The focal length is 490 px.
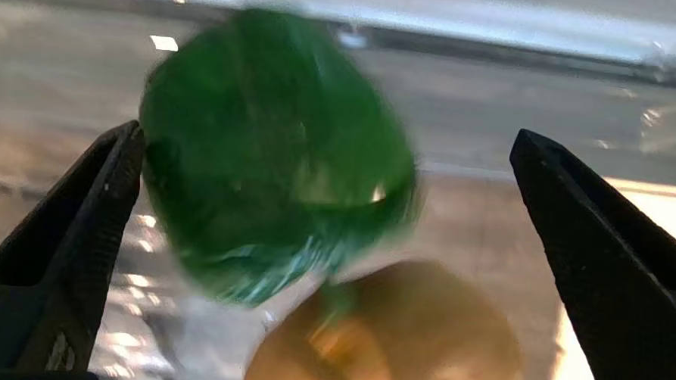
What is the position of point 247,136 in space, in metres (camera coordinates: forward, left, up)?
(0.110, 0.021, 0.012)

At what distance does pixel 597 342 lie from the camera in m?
0.098

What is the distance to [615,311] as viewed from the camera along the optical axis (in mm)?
93

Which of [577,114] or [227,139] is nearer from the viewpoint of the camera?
[227,139]

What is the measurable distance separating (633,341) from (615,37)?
199mm

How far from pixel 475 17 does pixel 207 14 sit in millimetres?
123

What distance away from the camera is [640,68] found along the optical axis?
24.7 cm

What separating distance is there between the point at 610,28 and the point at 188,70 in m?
0.212

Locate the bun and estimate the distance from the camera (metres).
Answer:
[388,347], 0.139 metres

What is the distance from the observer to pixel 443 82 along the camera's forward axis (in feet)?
0.763

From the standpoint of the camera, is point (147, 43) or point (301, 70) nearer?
point (301, 70)

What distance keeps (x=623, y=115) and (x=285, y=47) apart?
20.2 centimetres

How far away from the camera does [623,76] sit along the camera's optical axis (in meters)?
0.247

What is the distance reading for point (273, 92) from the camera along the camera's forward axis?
111 mm

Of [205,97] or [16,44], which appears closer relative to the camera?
[205,97]

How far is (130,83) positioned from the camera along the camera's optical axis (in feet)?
0.669

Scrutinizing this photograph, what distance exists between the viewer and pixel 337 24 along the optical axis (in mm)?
219

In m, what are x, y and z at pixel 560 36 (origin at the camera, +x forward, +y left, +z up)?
(0.237, -0.104, 0.072)
